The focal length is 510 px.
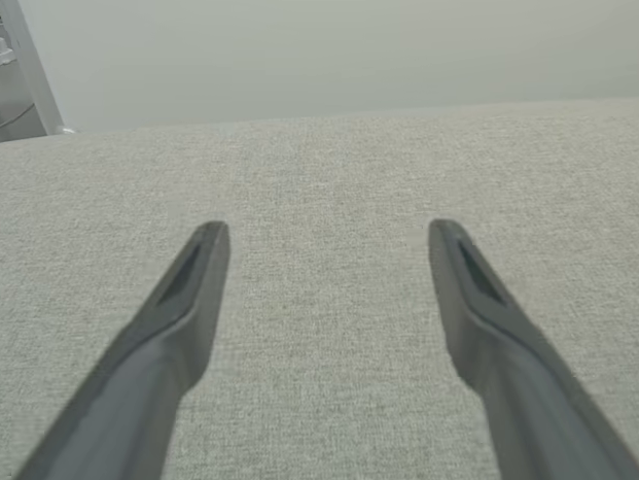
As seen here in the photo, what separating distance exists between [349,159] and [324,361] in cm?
16.4

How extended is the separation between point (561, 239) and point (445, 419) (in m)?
0.12

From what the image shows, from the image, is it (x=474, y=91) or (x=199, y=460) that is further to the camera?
(x=474, y=91)

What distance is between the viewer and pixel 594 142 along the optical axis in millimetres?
343

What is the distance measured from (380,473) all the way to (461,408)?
4.0 cm

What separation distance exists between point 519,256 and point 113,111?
0.59 meters

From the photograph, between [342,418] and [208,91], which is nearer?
[342,418]

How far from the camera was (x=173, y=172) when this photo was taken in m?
0.34

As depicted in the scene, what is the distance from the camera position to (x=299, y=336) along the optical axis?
0.741ft

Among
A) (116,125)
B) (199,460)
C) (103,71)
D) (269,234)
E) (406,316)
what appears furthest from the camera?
(116,125)

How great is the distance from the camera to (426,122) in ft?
1.28

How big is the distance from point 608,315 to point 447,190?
0.11 metres

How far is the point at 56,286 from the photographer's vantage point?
259mm

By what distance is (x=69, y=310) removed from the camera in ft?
0.81

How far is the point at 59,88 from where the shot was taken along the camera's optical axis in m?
0.64

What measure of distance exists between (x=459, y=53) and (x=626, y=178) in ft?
1.25

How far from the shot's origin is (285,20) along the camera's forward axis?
59.2 cm

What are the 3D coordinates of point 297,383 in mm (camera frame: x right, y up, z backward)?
(-8, -58, -209)

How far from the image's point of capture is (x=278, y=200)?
0.30 m

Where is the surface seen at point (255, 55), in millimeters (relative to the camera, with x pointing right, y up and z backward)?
(-80, 236, -619)

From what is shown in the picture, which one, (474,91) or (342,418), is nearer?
(342,418)

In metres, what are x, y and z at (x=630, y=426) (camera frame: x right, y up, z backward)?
(0.114, -0.068, -0.188)

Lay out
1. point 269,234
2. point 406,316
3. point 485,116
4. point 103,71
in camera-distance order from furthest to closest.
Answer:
1. point 103,71
2. point 485,116
3. point 269,234
4. point 406,316
